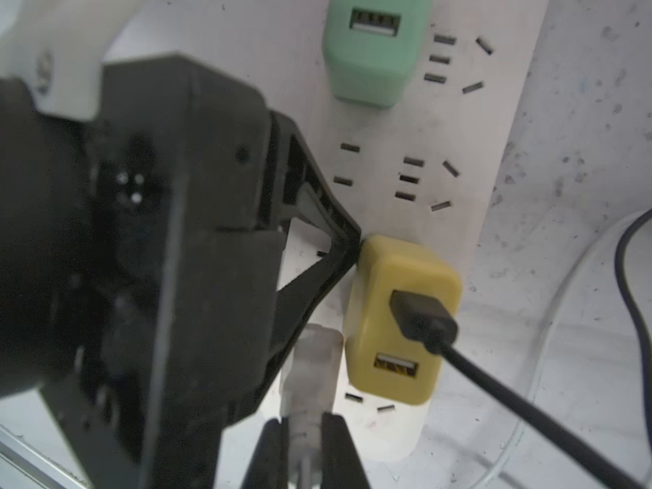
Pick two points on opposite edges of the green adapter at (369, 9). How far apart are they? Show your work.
Actual size ~ 2.6 cm
Endpoints: (329, 2), (428, 20)
Apparent size = sqrt((428 - 329)**2 + (20 - 2)**2) = 101 px
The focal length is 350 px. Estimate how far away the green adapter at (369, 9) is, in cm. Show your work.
Depth = focal length * actual size / apparent size = 350 * 2.6 / 101 = 9.0 cm
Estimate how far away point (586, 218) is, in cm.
15.5
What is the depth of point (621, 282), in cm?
15.7
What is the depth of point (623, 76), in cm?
14.6
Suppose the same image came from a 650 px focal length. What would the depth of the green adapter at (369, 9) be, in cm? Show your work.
Depth = focal length * actual size / apparent size = 650 * 2.6 / 101 = 16.7 cm
